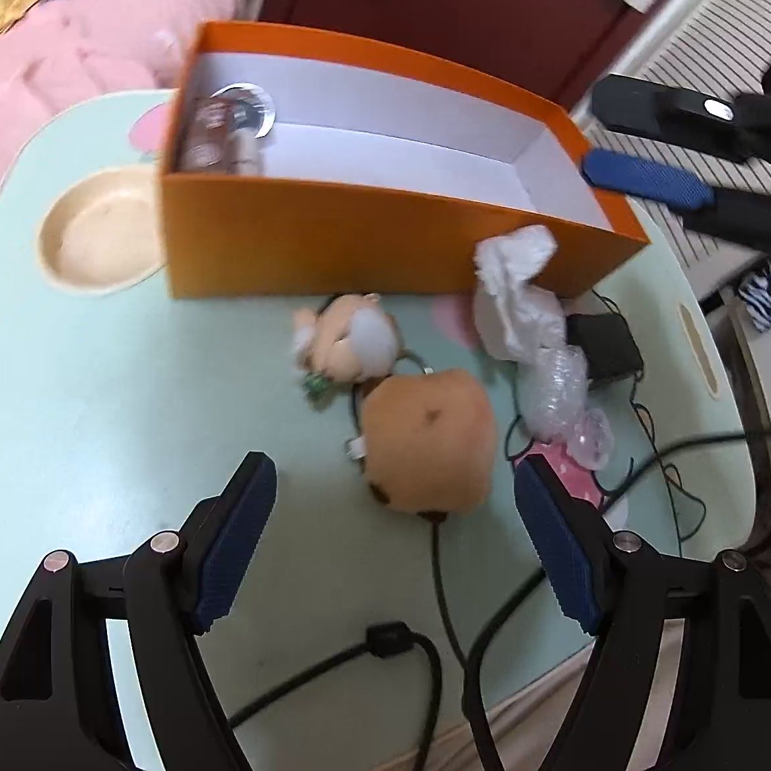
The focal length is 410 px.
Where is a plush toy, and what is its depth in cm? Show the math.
Location: (345, 343)
Edge pixels: (296, 359), (395, 324)
Size in the image = √((395 − 296)² + (359 − 324)²) = 105 px
Actual size ≈ 4.2 cm
Distance = focal length × actual size ÷ size in the image = 410 × 4.2 ÷ 105 = 16.4 cm
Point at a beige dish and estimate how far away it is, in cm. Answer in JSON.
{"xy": [99, 235], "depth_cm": 16.7}
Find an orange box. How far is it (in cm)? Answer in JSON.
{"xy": [400, 158], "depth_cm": 24.1}
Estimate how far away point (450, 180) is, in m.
0.250
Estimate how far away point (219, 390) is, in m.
0.175
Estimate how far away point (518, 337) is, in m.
0.181
